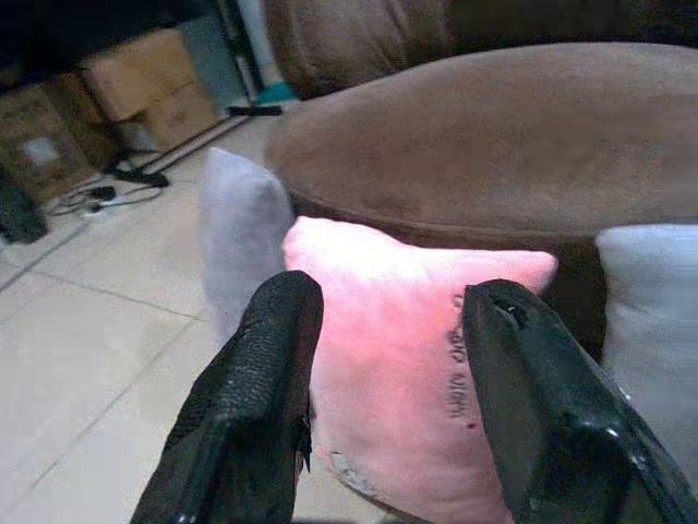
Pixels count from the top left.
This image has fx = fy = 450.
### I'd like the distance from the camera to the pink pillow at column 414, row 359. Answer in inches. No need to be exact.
16 in

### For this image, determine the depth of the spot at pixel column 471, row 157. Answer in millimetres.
450 mm

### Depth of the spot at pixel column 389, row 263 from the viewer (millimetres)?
407 mm

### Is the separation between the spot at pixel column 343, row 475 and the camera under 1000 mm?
yes

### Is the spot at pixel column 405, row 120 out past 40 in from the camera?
no

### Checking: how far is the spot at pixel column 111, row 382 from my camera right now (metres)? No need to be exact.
0.88 m

